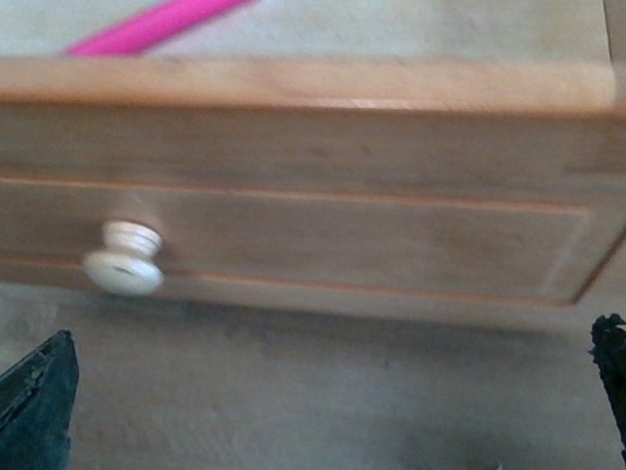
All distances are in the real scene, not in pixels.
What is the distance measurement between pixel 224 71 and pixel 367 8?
0.165 metres

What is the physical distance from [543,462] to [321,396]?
0.567ft

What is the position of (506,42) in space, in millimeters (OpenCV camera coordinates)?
(84, -84, 281)

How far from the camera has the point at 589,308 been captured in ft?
0.791

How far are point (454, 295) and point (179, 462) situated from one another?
35.3 cm

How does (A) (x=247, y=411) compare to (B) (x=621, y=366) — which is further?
(A) (x=247, y=411)

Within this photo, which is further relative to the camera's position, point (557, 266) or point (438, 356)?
point (438, 356)

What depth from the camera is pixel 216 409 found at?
0.531 metres

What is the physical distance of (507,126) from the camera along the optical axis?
151 millimetres

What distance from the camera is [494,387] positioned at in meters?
0.518

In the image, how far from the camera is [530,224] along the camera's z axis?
190 mm

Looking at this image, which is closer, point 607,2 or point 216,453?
point 607,2

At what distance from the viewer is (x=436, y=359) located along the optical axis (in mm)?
531

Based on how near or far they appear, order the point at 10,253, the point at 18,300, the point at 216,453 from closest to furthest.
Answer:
the point at 10,253 < the point at 216,453 < the point at 18,300

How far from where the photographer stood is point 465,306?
0.839ft

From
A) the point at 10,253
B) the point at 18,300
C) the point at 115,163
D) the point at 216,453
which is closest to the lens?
the point at 115,163

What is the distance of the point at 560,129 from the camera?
150 millimetres

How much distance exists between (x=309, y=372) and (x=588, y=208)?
38.4 centimetres

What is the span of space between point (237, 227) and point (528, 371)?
0.377m

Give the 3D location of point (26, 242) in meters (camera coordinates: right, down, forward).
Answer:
(-0.118, 0.003, 0.258)

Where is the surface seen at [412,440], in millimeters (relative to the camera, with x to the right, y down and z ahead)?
(76, 158, 508)

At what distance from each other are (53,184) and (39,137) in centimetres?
2.9

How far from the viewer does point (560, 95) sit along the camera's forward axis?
0.472 ft
